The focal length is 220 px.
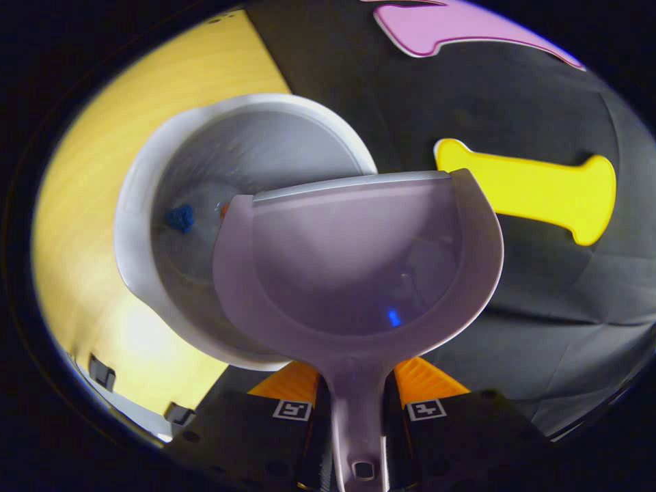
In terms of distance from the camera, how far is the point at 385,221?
0.15 metres

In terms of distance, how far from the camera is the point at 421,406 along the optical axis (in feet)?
0.18

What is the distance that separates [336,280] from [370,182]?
0.09 meters

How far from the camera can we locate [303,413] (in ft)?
0.19

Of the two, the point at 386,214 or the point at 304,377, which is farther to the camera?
the point at 386,214

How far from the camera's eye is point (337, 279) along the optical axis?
0.497 feet

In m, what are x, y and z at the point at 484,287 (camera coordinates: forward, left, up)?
(0.104, -0.092, -0.028)

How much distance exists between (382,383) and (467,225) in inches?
5.09

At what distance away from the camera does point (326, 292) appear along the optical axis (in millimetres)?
150

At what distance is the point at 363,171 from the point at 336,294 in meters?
0.12

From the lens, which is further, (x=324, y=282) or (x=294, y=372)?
(x=324, y=282)

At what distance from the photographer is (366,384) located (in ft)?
0.28

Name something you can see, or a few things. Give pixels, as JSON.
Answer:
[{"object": "blue scrap", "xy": [180, 219]}]

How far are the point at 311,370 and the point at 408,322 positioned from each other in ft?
0.24

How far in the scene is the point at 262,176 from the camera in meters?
0.20

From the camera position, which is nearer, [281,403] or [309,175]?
[281,403]

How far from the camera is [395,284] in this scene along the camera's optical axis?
0.14 meters

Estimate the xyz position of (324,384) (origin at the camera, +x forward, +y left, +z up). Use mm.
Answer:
(86, 4, -75)
